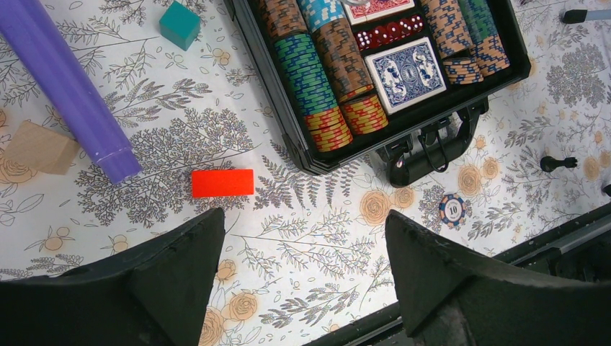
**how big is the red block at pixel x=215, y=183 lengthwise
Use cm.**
5.4cm

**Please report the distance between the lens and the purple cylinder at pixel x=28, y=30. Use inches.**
8.7in

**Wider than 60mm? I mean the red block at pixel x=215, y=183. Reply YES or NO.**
NO

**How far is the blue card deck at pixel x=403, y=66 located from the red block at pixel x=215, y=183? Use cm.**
23.6cm

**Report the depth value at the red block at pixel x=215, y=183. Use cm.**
27.7cm

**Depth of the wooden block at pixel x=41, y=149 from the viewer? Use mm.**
222mm

